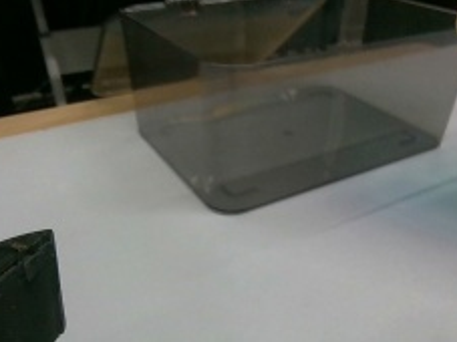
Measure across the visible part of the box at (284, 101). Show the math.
Real size ≈ 25.0 cm
Edges: (138, 106), (456, 96)
Apparent size = √((456 − 138)² + (106 − 96)²) = 318 px
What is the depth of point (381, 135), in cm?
32.3
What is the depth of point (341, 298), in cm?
23.5
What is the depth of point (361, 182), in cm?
32.6
